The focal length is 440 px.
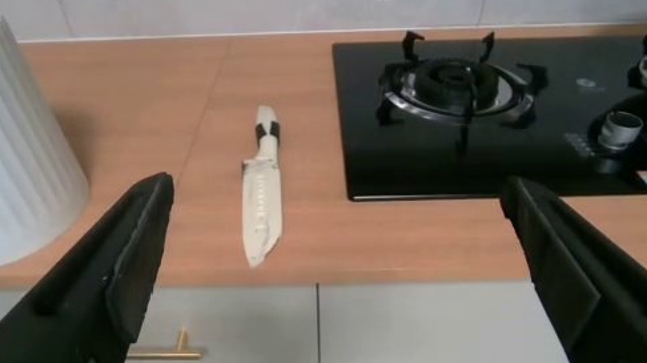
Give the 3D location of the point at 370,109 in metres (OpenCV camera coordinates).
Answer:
(0.065, -0.100, 0.620)

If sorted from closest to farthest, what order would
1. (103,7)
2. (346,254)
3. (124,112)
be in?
(346,254)
(124,112)
(103,7)

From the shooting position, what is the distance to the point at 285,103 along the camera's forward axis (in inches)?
25.01

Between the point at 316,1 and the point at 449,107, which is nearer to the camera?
the point at 449,107

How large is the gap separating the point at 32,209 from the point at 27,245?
0.133 feet

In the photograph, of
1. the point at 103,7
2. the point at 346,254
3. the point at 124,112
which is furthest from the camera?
the point at 103,7

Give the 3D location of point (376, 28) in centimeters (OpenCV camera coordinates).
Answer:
(10.5, -30.9, 89.6)

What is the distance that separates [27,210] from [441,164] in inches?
17.56

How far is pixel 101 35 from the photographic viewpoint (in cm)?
86.7

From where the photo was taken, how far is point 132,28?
86.3 cm

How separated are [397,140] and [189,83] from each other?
0.338 m

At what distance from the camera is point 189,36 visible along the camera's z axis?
0.882m

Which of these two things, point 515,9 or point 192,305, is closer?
point 192,305

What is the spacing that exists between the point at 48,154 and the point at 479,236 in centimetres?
43.7

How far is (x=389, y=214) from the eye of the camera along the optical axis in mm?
472

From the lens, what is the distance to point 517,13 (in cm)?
89.9

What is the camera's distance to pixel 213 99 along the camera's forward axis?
645 mm

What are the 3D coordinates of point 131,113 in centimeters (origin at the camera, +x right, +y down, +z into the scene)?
(-27.4, -9.6, 61.3)

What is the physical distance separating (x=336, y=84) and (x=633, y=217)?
0.417 metres

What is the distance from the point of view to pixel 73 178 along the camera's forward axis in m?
0.449

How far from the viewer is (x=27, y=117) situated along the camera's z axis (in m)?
0.381

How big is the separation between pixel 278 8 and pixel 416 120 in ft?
1.380
